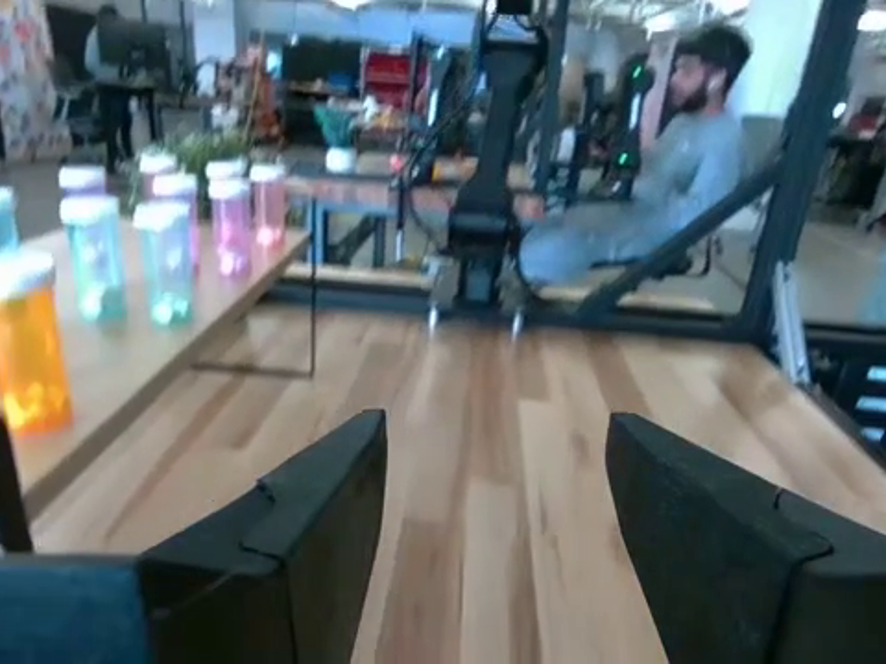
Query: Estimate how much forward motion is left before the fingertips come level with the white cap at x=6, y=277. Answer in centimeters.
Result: 10
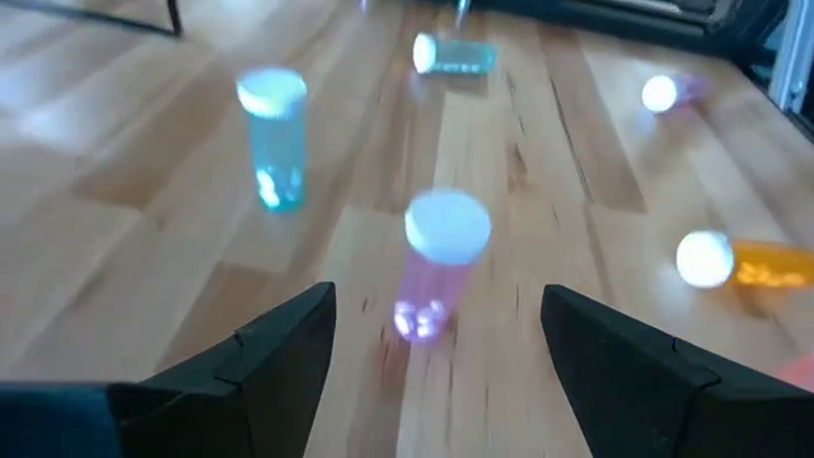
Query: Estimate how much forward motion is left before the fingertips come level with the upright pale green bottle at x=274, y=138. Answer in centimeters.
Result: 8
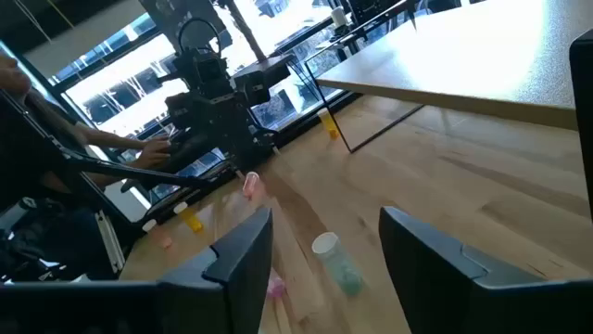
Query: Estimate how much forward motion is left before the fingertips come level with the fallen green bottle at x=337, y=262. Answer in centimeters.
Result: 14
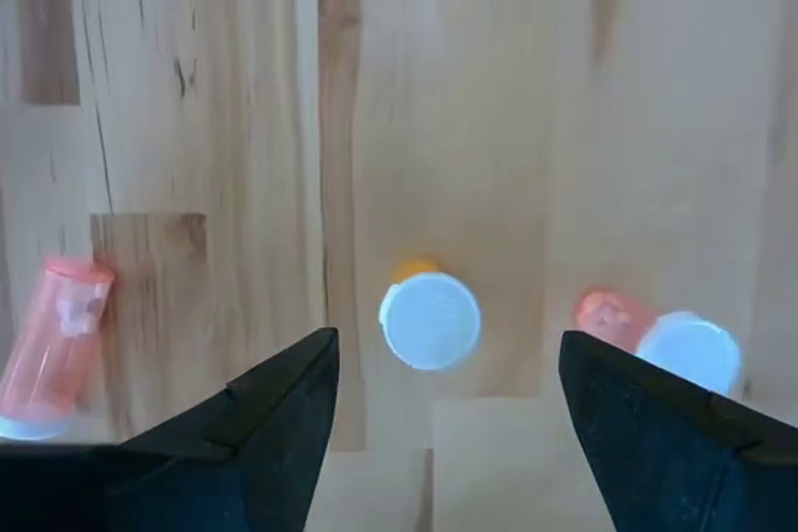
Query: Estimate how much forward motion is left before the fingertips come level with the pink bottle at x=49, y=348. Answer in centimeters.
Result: 6
